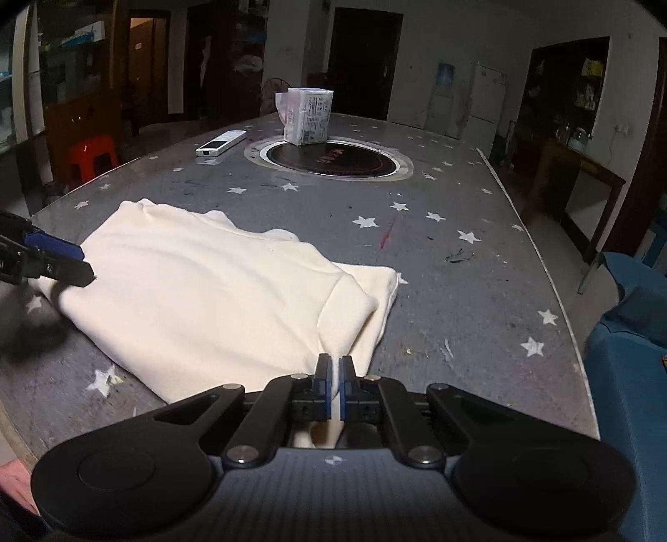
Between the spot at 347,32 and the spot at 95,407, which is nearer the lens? Comparing how far the spot at 95,407 and the spot at 347,32 are from the camera, the nearer is the spot at 95,407.
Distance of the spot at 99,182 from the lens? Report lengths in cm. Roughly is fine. From the lens, the spot at 99,182 is about 38 centimetres away.
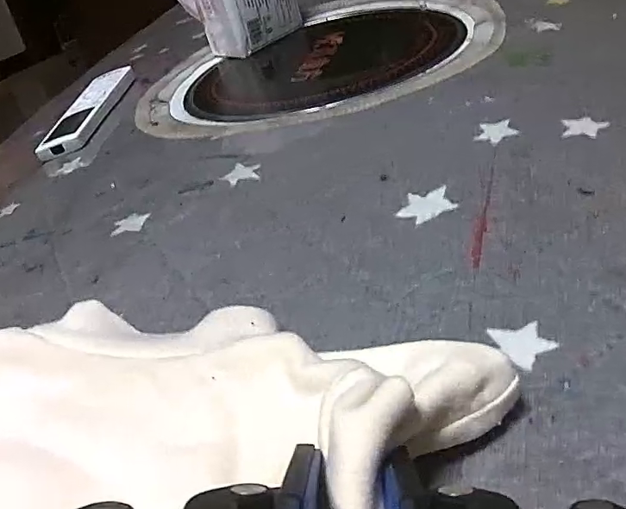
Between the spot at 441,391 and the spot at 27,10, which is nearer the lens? Comparing how far the spot at 27,10 and the spot at 441,391 are from the camera, the nearer is the spot at 441,391.
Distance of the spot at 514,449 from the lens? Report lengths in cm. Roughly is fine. From the lens, the spot at 514,449 is about 17 centimetres away.
